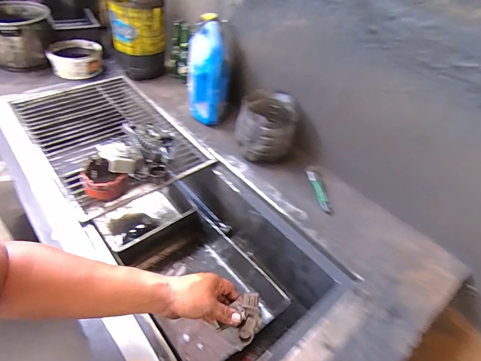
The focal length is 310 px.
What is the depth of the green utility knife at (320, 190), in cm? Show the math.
Edge pixels: (310, 167), (330, 213)
Real size across the view ≈ 13.7 cm
Size in the image = √((330 - 310)² + (213 - 167)²) = 50 px
Distance = focal length · real size / size in the image = 310 · 13.7 / 50 = 84.9 cm
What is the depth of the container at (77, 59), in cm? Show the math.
Edge pixels: (45, 54), (102, 54)
Real size across the view ≈ 22.7 cm
Size in the image = 102 - 45 = 57 px
Distance = focal length · real size / size in the image = 310 · 22.7 / 57 = 123.5 cm
